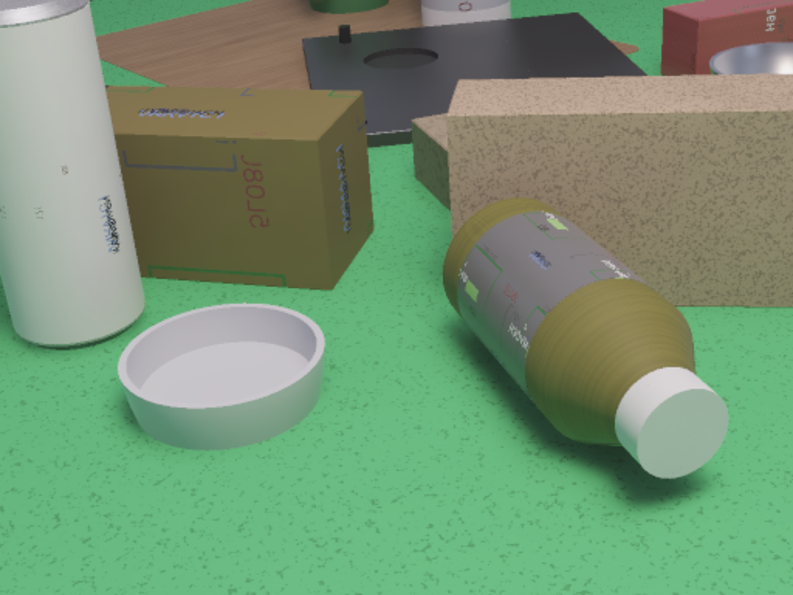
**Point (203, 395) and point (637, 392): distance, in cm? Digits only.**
15.9

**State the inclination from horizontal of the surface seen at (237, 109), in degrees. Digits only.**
0

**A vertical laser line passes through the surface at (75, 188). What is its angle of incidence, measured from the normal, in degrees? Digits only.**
90

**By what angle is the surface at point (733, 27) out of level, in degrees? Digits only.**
90

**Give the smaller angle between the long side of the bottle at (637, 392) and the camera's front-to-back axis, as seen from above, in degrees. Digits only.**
17

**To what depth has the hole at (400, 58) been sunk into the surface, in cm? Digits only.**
0.4

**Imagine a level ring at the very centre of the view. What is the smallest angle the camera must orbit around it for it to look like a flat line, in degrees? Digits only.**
27

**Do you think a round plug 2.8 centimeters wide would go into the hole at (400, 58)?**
Yep.

